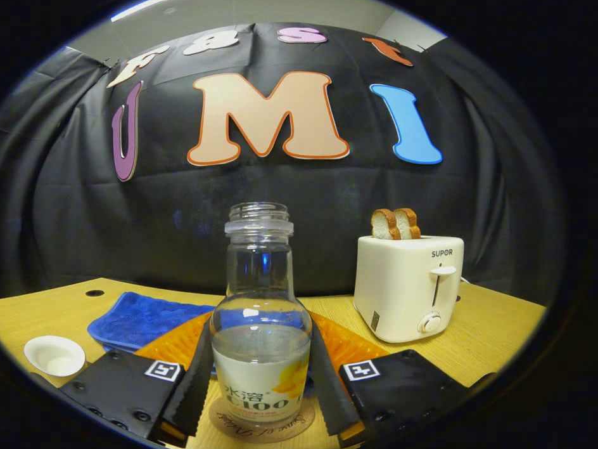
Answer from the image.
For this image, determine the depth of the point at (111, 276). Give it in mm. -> 409 mm
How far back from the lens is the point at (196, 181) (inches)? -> 15.6 in
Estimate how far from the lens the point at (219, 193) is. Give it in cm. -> 40.4 cm
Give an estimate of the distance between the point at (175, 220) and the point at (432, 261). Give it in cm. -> 50.2 cm
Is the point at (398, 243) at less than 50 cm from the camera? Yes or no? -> Yes
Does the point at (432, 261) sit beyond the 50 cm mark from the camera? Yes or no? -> No
